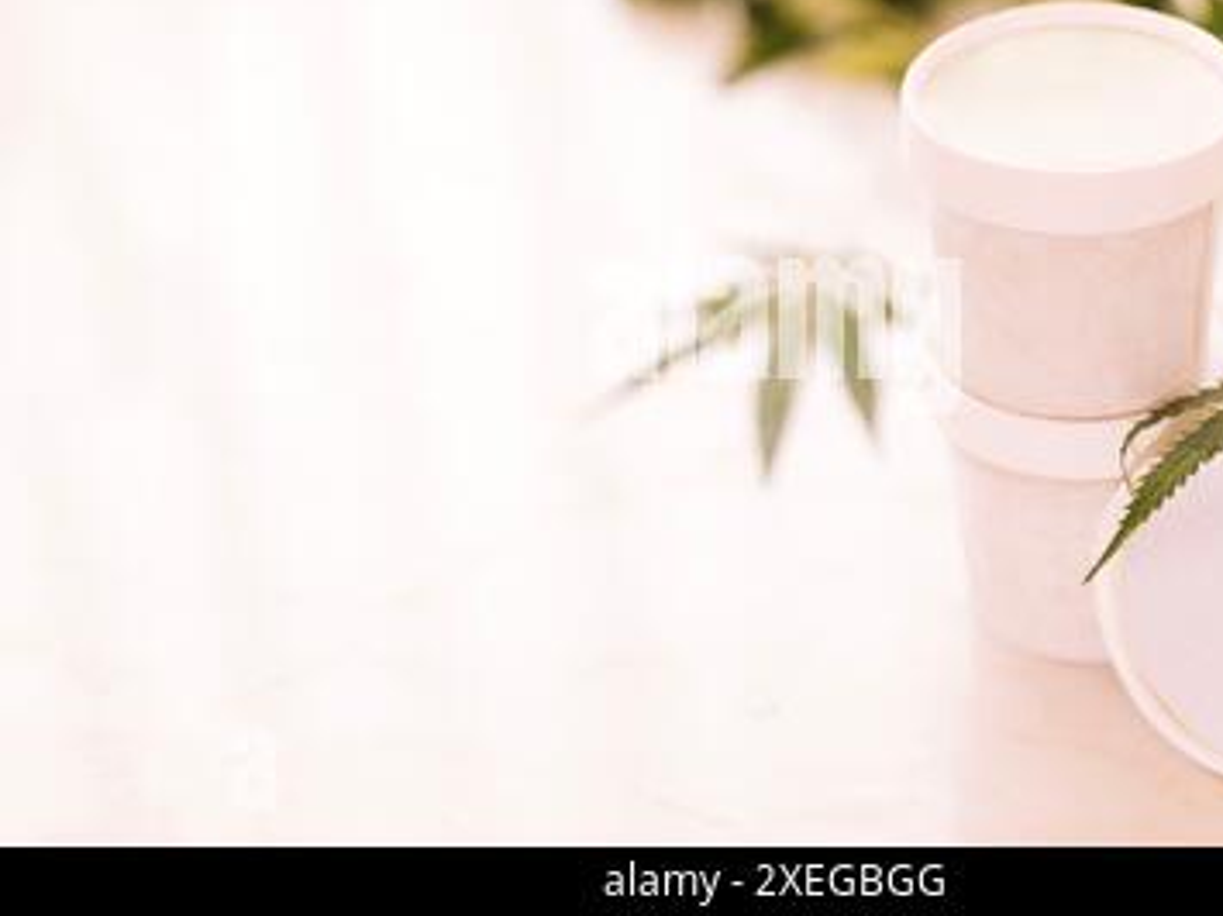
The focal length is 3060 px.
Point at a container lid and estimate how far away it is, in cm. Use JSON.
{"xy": [1083, 180], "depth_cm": 78.8}
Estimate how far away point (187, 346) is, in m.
1.07
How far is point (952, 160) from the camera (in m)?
0.80
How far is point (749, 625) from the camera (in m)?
0.94
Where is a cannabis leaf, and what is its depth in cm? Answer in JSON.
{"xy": [787, 335], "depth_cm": 94.7}
